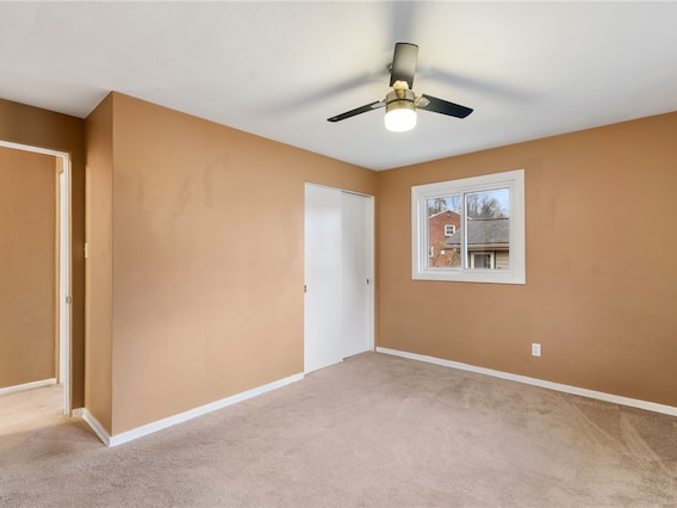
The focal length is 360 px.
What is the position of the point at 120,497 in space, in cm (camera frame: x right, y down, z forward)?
(-115, 130, 195)

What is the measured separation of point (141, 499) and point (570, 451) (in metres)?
2.57

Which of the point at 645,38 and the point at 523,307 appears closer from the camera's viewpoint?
the point at 645,38

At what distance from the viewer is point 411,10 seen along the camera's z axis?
1.64m

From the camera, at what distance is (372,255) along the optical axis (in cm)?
478

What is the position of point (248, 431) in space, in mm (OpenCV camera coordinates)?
(-654, 1294, 2643)

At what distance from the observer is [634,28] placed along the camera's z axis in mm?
1723

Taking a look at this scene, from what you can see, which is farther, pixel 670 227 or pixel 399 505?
pixel 670 227

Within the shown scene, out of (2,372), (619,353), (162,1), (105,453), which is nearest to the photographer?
(162,1)

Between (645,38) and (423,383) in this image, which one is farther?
(423,383)

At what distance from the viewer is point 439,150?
12.6 feet

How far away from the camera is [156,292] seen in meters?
2.71

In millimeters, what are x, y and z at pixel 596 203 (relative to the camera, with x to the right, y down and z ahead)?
(2300, -451, 3080)

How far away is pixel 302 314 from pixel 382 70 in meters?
2.49

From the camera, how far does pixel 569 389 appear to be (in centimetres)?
321

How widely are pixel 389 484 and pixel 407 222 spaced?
3.08m

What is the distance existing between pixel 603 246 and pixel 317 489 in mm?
3000

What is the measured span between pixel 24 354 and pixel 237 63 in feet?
11.6

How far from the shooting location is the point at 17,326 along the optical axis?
357cm

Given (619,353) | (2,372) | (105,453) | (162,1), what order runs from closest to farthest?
1. (162,1)
2. (105,453)
3. (619,353)
4. (2,372)

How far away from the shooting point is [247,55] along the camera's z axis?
2053 millimetres

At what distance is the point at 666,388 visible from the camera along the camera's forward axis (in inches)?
108

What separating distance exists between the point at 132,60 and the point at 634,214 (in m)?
3.83
